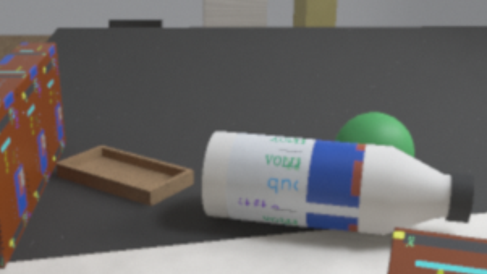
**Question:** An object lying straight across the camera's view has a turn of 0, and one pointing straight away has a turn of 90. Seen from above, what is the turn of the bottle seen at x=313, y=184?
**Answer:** About 13 degrees

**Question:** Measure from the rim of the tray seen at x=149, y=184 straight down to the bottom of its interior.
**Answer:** About 8 millimetres

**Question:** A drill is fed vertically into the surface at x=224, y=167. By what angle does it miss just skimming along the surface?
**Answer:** About 32 degrees

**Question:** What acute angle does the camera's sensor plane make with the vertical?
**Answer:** About 19 degrees

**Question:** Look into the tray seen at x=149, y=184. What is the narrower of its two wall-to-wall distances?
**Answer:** About 40 millimetres

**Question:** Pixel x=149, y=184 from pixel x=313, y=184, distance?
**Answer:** About 139 millimetres

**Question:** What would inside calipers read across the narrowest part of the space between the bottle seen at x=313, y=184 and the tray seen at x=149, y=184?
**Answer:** About 33 millimetres

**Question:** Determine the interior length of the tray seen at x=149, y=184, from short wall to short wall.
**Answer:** About 85 millimetres

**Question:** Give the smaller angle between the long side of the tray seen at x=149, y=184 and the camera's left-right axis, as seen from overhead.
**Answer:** About 34 degrees

